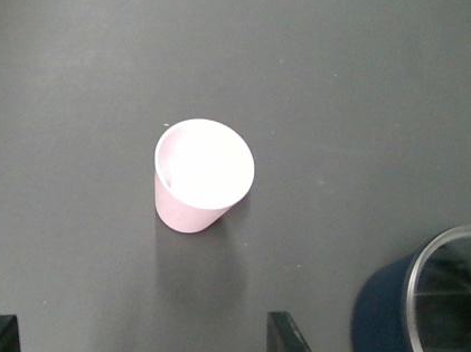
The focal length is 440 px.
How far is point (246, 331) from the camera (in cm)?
34.9
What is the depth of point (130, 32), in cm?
47.9
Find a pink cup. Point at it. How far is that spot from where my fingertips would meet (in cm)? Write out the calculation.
Where the fingertips would meet: pixel (145, 342), depth: about 16.4 cm
Pink cup: pixel (203, 158), depth: about 36.2 cm
Ahead = object depth - fingertip depth = 36.2 - 16.4 = 19.8 cm
Right of the fingertips: about 3.6 cm
Down from the fingertips: about -8.0 cm
Total distance = sqrt(ahead^2 + right^2 + down^2) = sqrt(19.8^2 + 3.6^2 + (-8.0)^2) = 21.7 cm
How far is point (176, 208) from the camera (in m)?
0.330
